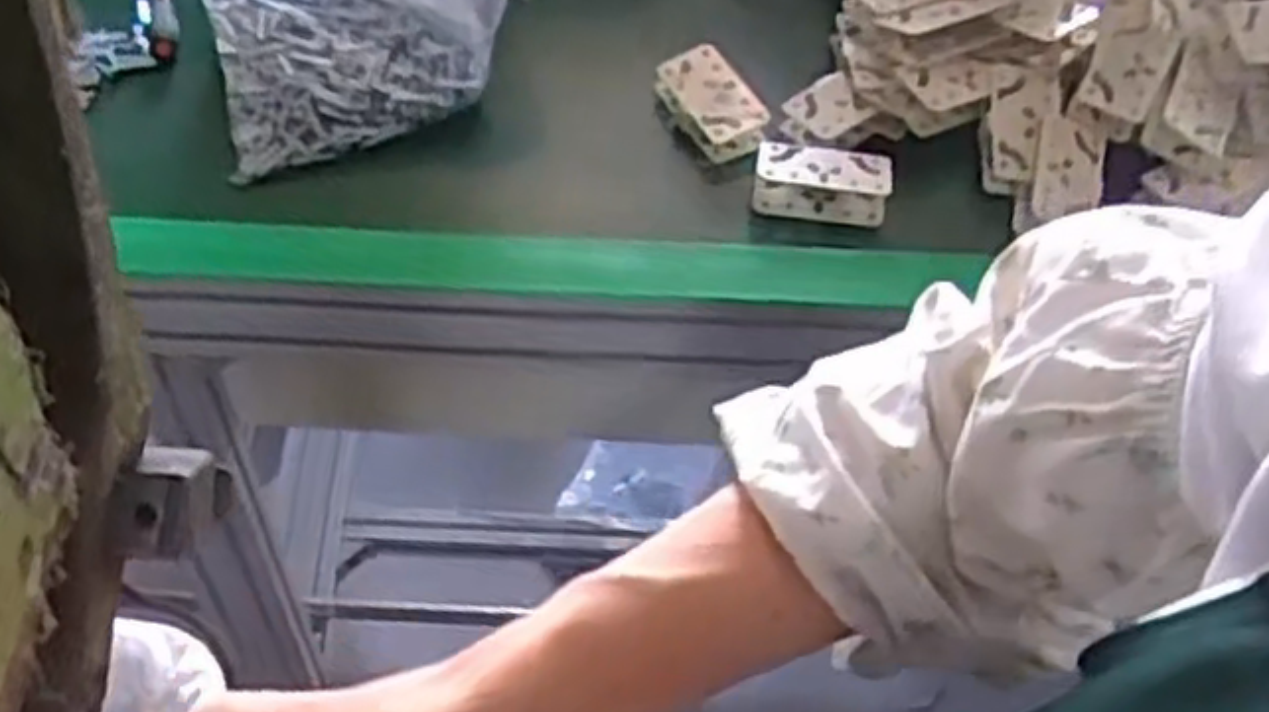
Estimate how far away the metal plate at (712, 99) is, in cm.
80.7
